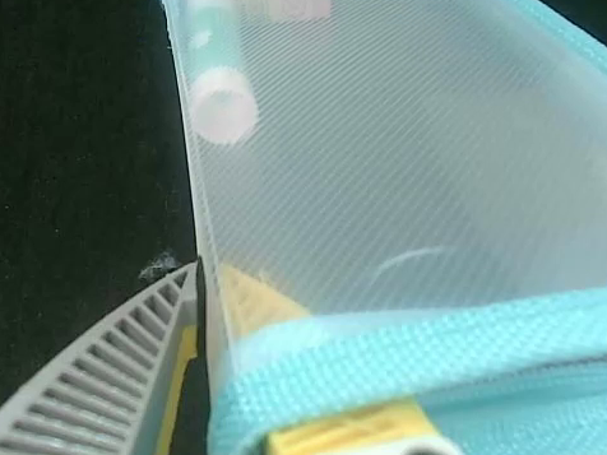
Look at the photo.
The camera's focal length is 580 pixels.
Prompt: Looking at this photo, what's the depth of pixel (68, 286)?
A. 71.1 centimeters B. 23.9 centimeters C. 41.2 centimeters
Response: B.

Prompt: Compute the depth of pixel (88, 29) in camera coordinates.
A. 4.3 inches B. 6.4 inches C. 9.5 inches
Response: C.

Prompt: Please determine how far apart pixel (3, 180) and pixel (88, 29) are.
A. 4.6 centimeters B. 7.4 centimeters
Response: B.

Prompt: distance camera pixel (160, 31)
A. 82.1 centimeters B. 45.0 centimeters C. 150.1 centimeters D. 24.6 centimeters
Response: D.

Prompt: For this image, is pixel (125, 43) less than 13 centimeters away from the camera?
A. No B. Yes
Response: A.

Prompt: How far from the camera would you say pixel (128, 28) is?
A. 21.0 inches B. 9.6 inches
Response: B.

